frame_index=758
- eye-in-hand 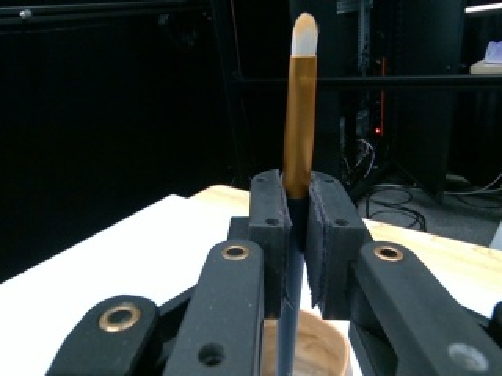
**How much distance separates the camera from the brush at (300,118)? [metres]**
0.09

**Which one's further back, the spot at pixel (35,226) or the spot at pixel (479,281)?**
spot at pixel (35,226)

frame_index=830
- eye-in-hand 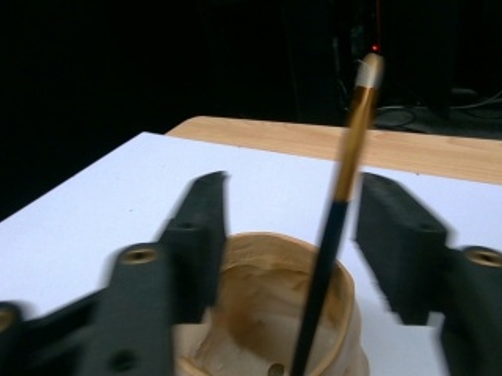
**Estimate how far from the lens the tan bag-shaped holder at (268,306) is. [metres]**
0.18

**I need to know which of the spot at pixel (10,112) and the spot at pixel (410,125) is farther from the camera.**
spot at pixel (410,125)

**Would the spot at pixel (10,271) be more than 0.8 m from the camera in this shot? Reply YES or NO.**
NO

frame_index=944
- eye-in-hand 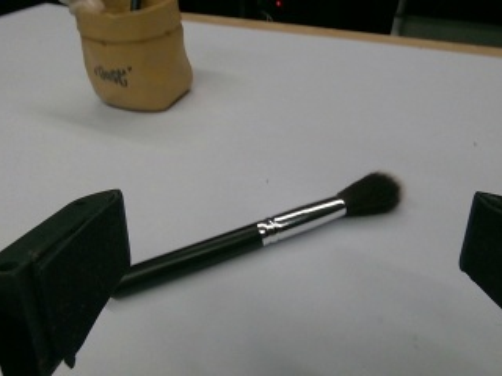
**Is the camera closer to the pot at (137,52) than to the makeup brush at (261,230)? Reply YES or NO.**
NO

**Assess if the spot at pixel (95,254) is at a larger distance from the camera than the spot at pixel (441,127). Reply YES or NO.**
NO

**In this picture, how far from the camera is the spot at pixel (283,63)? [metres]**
0.35

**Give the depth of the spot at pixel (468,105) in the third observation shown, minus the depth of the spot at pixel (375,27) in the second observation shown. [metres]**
-1.44

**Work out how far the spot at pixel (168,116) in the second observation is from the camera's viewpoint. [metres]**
1.36

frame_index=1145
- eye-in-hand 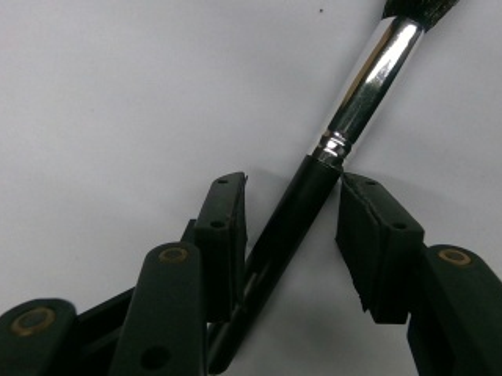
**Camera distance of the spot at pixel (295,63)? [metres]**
0.11

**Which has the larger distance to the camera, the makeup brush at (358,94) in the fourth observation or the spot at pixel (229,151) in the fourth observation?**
spot at pixel (229,151) in the fourth observation

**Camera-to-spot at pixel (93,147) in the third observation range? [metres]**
0.25

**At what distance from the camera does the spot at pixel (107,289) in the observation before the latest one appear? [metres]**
0.08

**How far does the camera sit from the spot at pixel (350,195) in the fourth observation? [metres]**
0.08

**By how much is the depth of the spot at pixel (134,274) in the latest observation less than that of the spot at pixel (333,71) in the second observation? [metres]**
1.31

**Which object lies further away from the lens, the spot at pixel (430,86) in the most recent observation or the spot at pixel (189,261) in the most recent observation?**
spot at pixel (430,86) in the most recent observation

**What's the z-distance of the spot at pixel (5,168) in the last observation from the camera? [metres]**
0.12

